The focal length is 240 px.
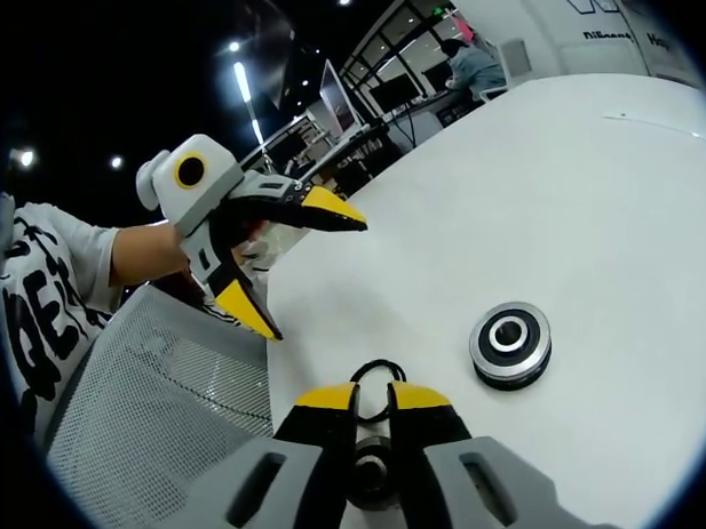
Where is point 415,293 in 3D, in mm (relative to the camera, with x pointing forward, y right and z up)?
(185, 49, -22)

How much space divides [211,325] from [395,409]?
0.964 ft

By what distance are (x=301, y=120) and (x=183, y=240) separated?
4.79 meters

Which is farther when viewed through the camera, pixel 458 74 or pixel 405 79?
pixel 405 79

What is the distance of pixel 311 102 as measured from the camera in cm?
387.0

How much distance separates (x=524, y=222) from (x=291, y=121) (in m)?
4.99

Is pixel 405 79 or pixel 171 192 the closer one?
pixel 171 192

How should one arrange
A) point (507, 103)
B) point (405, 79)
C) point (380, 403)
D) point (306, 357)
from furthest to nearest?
point (405, 79) > point (507, 103) > point (306, 357) > point (380, 403)

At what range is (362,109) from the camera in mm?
616

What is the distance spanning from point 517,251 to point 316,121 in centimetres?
473.0

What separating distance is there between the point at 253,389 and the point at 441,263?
234 mm

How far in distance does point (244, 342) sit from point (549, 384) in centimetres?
32.8

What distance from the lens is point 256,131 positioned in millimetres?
3734

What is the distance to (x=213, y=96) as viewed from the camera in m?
2.24

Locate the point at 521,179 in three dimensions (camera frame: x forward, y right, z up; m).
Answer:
(0.199, 0.175, 0.091)

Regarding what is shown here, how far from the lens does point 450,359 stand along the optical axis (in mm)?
124

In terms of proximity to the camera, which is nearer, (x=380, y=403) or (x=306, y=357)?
(x=380, y=403)

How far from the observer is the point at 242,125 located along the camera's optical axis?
10.872 ft

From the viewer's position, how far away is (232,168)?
177mm

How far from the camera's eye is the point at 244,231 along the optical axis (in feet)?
0.70

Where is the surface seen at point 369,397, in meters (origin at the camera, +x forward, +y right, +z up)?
(0.138, 0.010, -0.085)

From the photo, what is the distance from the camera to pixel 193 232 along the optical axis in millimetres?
173

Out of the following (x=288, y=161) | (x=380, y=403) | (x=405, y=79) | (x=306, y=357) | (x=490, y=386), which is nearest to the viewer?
(x=490, y=386)
